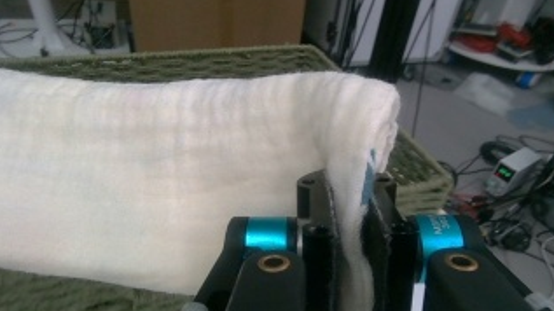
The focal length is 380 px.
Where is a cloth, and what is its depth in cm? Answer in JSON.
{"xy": [98, 175], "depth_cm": 15.3}
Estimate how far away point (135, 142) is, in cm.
15.2
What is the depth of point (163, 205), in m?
0.149
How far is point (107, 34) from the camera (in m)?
1.797
